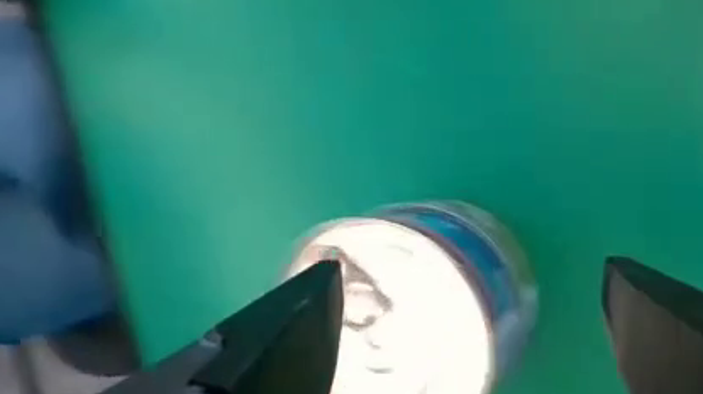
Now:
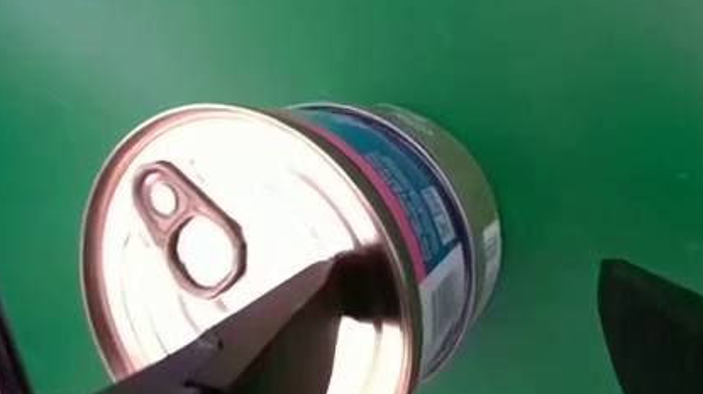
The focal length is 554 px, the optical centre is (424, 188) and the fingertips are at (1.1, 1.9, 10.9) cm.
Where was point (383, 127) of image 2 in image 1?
[466, 225]
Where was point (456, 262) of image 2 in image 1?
[516, 319]
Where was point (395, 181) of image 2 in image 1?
[480, 265]
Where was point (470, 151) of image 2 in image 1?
[516, 237]
